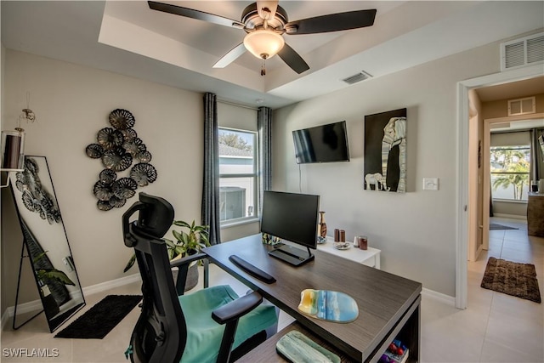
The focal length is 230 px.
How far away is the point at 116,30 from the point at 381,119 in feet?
9.45

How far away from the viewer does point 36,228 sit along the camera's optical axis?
211 centimetres

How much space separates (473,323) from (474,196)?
2.20 metres

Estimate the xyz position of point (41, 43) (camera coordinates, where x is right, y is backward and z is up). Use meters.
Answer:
(-2.05, -2.04, 1.22)

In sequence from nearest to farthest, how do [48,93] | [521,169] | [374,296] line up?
1. [374,296]
2. [48,93]
3. [521,169]

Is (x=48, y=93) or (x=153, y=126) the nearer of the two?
(x=48, y=93)

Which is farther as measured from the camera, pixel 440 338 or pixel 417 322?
pixel 440 338

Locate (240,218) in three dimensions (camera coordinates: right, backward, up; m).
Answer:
(-0.55, -4.06, -0.66)

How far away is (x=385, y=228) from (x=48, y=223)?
359 cm

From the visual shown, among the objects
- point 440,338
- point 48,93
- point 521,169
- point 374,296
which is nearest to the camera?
point 374,296

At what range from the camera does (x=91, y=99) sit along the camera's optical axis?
2.52 m

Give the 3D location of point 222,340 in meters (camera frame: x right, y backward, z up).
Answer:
(-0.22, -1.01, -0.69)

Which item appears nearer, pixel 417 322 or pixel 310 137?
pixel 417 322

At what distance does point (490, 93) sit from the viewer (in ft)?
10.7

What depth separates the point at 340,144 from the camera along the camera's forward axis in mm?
3084

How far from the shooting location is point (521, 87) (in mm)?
3027

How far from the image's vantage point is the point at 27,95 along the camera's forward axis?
221 cm

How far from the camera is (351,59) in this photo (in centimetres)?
237

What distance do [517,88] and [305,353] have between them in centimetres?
427

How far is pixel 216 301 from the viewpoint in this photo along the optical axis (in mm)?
1435

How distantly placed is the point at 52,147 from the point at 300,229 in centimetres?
262

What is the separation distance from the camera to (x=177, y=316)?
3.09 feet

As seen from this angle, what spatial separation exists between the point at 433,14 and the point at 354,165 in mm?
1730
